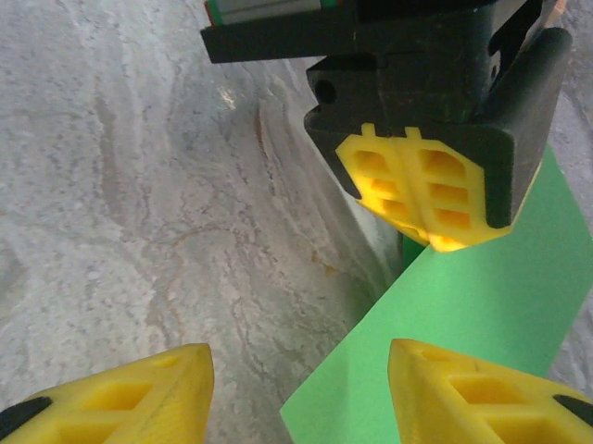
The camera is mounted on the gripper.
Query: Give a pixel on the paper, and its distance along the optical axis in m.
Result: 462,305, 0.139 m
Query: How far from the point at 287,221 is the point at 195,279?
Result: roughly 0.041 m
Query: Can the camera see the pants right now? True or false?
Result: false
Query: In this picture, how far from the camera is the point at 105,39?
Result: That's 0.134 m.
